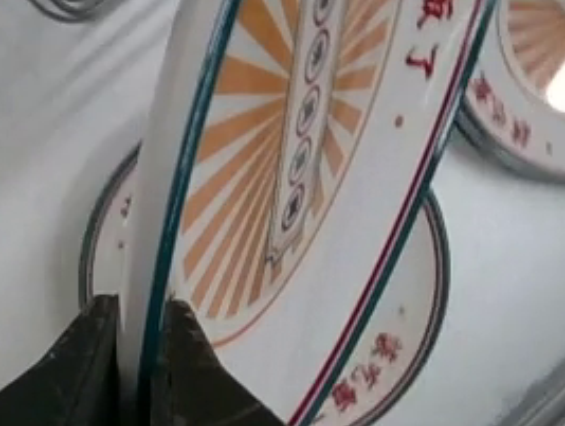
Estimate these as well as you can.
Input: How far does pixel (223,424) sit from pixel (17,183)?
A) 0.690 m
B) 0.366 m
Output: B)
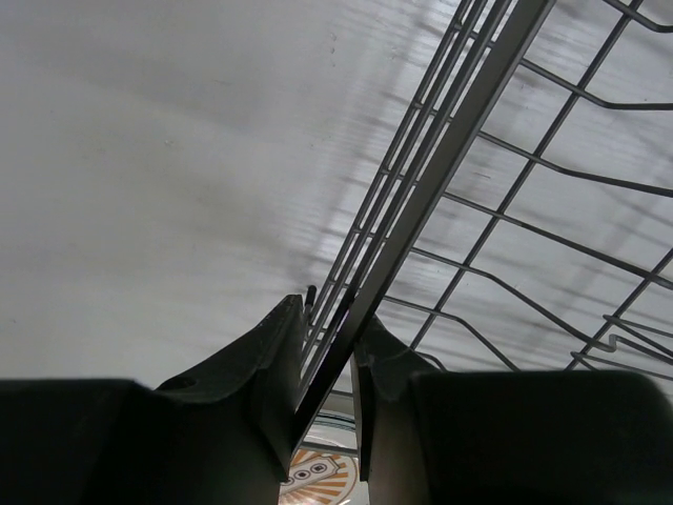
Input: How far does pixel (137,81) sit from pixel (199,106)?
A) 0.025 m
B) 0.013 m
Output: A)
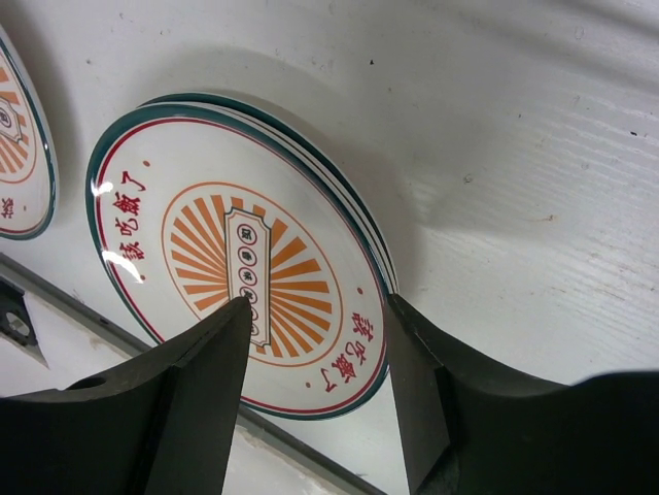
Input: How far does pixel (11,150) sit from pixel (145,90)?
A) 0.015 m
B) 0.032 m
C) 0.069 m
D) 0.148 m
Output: D)
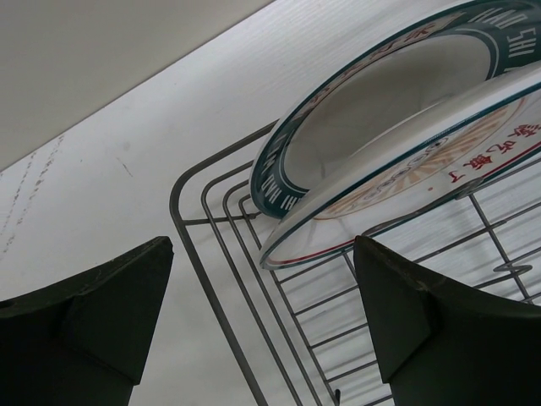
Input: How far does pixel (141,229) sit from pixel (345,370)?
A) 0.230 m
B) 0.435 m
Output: A)
